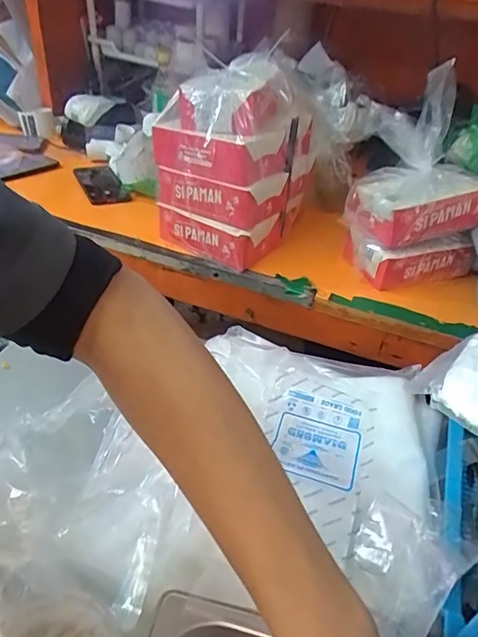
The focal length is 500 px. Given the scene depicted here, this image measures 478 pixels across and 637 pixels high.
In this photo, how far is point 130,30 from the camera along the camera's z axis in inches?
49.56

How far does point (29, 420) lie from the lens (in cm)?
49.9

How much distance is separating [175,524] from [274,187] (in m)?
0.524

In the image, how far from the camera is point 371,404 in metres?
0.522

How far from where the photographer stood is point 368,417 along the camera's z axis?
1.669 feet

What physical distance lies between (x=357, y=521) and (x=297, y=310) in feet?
1.257

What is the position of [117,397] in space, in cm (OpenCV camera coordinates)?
(-6.9, 4.5, 28.3)

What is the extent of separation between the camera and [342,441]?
489mm

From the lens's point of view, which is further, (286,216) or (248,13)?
(248,13)

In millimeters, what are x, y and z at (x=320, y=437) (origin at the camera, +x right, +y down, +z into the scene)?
(81, 119, 493)

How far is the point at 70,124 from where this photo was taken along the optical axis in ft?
3.799

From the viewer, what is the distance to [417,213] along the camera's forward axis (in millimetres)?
695

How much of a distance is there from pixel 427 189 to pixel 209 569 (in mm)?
622

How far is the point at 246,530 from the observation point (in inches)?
9.35

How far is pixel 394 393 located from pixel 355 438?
3.13 inches

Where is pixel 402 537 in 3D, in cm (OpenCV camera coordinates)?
(13.3, 17.9, 40.5)

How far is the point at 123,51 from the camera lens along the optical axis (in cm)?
123.1

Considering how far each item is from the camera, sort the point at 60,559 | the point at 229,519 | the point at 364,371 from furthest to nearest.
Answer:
1. the point at 364,371
2. the point at 60,559
3. the point at 229,519

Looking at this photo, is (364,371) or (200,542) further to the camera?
(364,371)

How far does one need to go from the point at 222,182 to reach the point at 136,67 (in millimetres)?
671

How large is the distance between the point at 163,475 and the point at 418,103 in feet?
2.845

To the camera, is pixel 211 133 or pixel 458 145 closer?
pixel 211 133

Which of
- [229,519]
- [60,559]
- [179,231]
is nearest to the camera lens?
[229,519]
